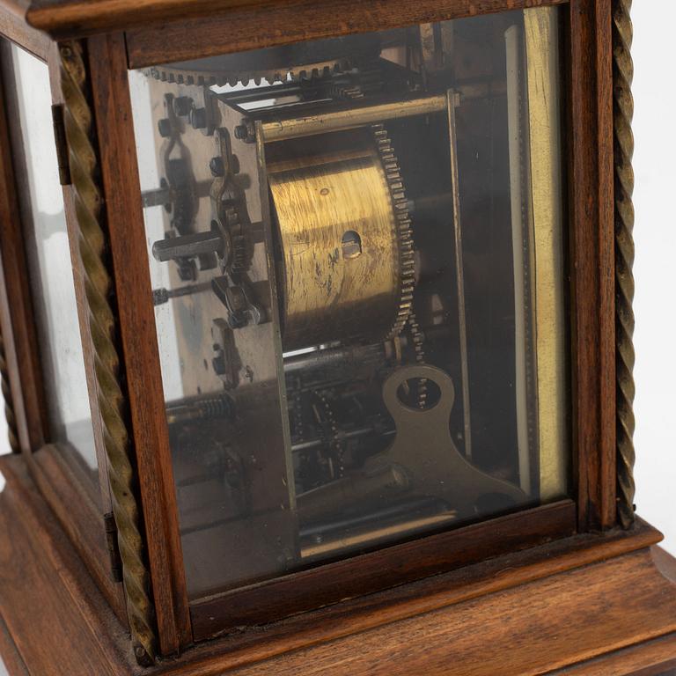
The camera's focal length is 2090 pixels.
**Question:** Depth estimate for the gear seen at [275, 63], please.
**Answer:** Somewhere near 0.579m.

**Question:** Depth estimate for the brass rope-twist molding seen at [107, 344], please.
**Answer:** Somewhere near 0.563m.

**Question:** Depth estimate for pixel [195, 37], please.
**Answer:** Somewhere near 0.554m.

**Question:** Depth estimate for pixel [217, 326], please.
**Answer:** Somewhere near 0.616m.

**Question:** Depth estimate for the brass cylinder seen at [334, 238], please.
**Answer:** Somewhere near 0.601m.

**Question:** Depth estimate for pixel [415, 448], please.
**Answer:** Somewhere near 0.632m.

